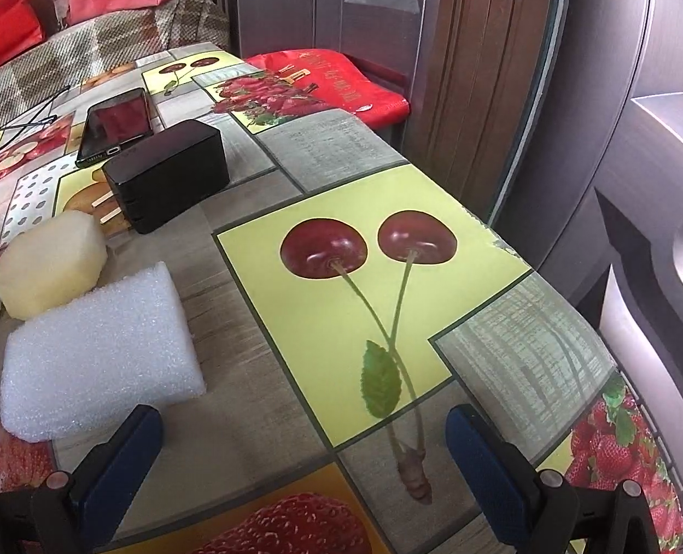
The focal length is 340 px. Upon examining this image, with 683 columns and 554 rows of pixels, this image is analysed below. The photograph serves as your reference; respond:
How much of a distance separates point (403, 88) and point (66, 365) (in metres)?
0.586

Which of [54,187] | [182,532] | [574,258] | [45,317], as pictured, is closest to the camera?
[182,532]

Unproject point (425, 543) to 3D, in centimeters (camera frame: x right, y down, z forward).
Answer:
(3.1, 8.5, 8.2)

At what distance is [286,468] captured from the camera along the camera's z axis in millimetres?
96

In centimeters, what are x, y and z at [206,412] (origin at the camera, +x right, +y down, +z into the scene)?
(-4.7, 4.8, 10.6)

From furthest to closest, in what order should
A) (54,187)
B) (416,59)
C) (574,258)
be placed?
(416,59), (574,258), (54,187)

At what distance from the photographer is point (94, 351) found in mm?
95

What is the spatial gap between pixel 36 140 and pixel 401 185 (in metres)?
0.423

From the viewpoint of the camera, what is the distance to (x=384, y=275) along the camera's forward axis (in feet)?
0.488

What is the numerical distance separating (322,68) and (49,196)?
54.4 centimetres

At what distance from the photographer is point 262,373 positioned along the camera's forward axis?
0.385 ft

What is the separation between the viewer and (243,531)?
3.18 inches

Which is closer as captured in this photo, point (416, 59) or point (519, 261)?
point (519, 261)

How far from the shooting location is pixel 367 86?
540 mm

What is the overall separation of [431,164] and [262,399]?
327 mm

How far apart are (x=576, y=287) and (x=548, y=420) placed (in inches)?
13.53

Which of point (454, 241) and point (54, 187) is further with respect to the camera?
point (54, 187)

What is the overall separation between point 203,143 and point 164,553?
18.9 cm

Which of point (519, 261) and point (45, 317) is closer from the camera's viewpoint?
point (45, 317)

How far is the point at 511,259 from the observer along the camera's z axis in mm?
157

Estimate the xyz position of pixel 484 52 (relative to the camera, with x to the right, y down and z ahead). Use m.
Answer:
(0.131, -0.201, 0.231)

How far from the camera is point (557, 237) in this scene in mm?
364

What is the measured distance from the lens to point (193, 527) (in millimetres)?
79
